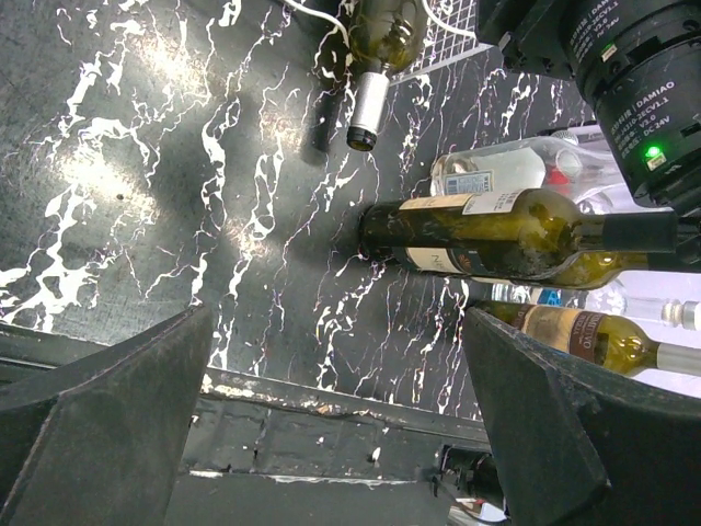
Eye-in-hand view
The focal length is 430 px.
Would the wine bottle near (524,235) remain out ahead of the end effector after it moves 11 centimeters forward? Return a boolean.
True
fingertips to the label near (473,181), forward component along the gripper's pointing direction only?
Approximately 30.5 centimeters.
State the lateral offset of the label near (473,181) with respect to the gripper tips.
15.0 centimeters to the right.
